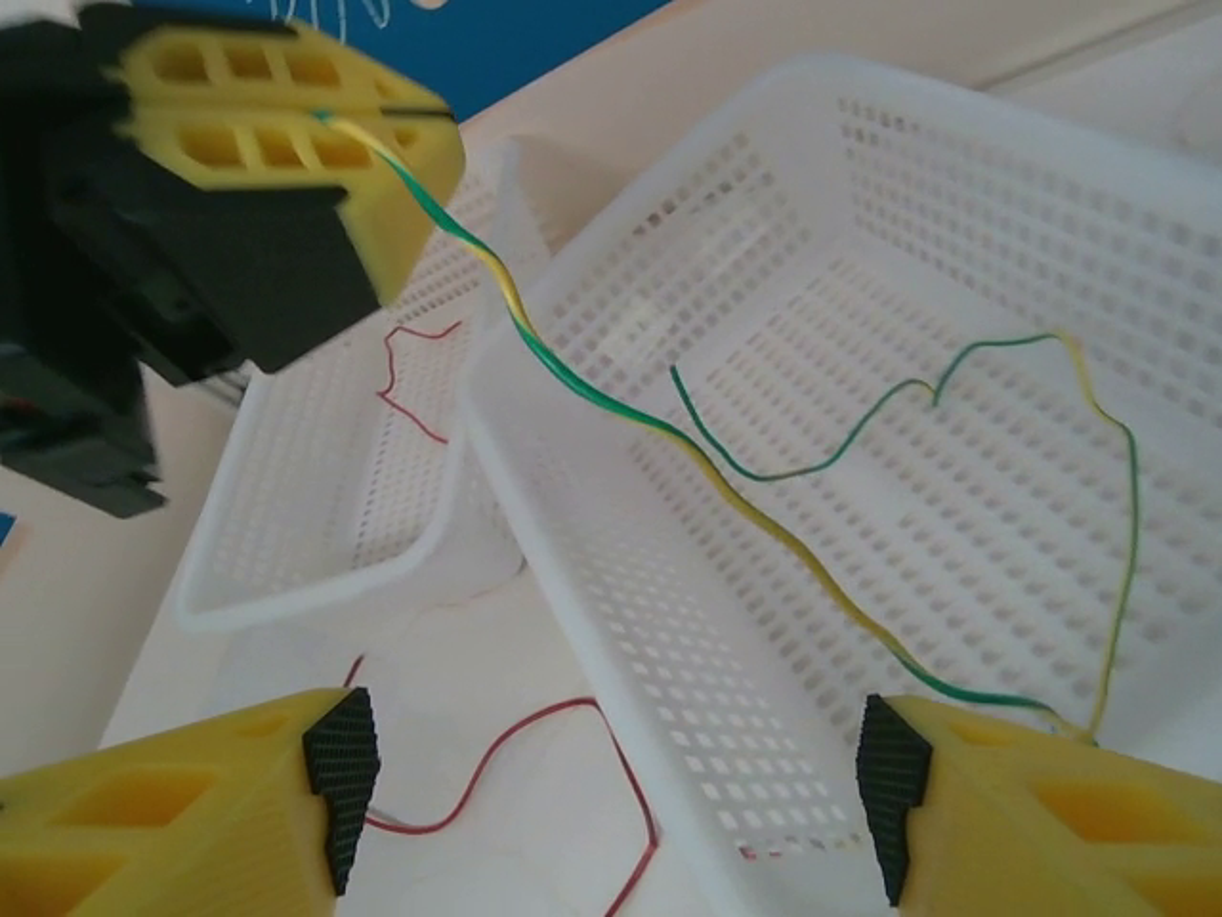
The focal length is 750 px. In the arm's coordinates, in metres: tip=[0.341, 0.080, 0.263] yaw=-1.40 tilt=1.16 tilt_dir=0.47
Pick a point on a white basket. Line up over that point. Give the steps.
White basket: at (867, 218)
Spot straight below the gripper: (1004, 887)
Gap right in the picture ~ 0.022 m, after correcting for the viewing angle (in raw pixels, the point is left of the landing spot)
Gap up in the picture ~ 0.319 m
Picture right, in the arm's axes = (cos(yaw), sin(yaw)) = (cos(-1.40), sin(-1.40)) = (0.170, -0.985)
Picture up, in the arm's axes = (-sin(yaw), cos(yaw)) = (0.985, 0.170)
Move = gap right * picture right + gap up * picture up = 0.022 * (0.170, -0.985) + 0.319 * (0.985, 0.170) = (0.318, 0.033) m
Target = tip + move = (0.341, 0.080) + (0.318, 0.033) = (0.659, 0.113) m
Distance to move = sqrt(0.318**2 + 0.033**2) = 0.320 m
Already lined up (within 0.02 m)? 0.320 >= 0.02, so no
